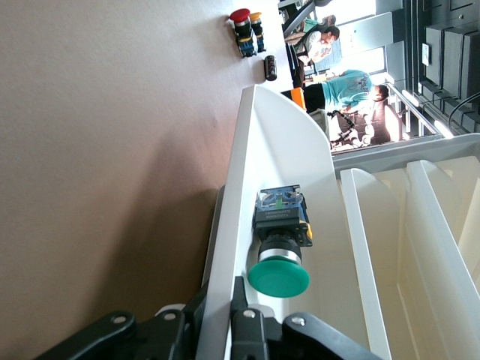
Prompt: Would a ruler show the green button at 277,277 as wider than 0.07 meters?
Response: no

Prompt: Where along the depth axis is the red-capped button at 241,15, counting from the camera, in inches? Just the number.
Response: 20

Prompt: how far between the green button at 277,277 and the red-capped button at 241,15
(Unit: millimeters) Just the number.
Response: 474

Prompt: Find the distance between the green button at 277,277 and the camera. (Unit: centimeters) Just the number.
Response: 19

